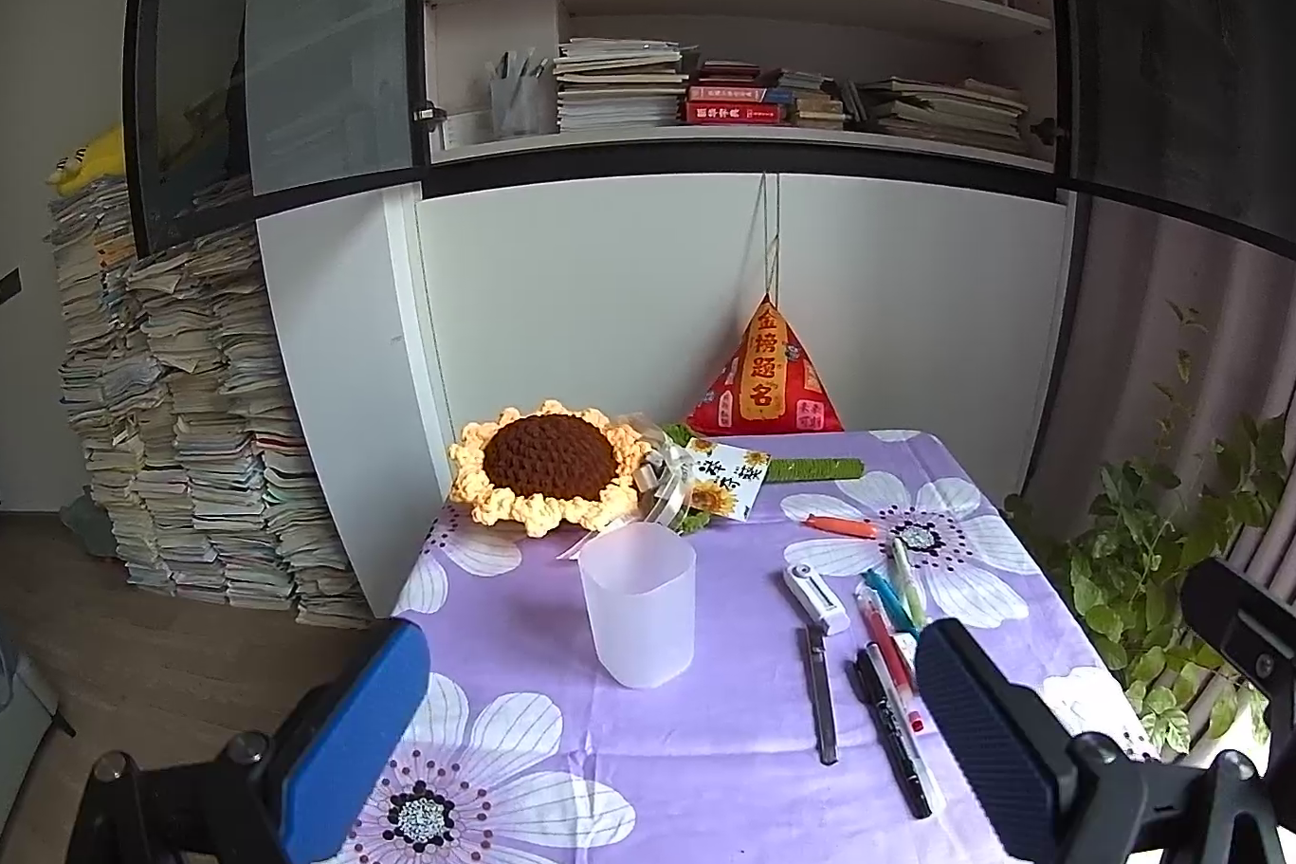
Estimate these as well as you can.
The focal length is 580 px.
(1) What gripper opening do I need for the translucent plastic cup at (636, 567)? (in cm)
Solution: 6.9 cm
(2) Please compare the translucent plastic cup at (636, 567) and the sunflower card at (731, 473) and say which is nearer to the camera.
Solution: the translucent plastic cup
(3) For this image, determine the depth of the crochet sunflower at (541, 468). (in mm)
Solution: 527 mm
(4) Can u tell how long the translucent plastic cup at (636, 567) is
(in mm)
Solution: 116 mm
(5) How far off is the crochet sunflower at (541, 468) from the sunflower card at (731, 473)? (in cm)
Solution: 18.7 cm
